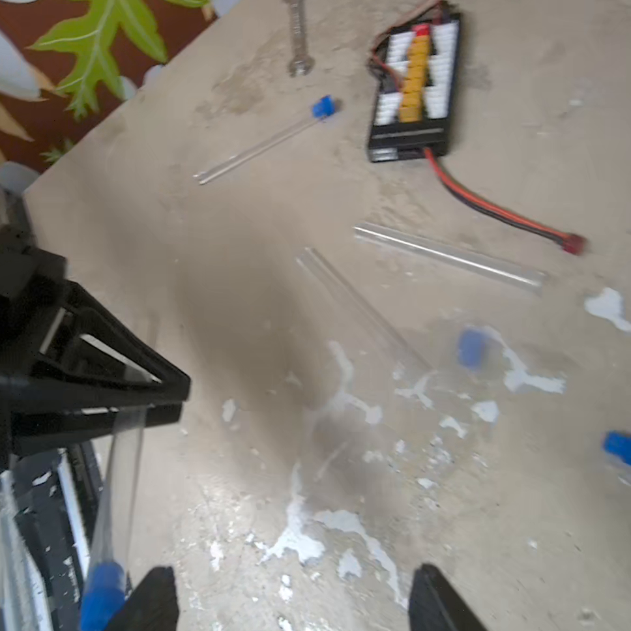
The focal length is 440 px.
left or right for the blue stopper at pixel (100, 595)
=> left
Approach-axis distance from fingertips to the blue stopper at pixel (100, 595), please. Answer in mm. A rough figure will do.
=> about 43mm
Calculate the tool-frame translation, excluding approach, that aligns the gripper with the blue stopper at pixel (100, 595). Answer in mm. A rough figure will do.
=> left 71mm; down 63mm
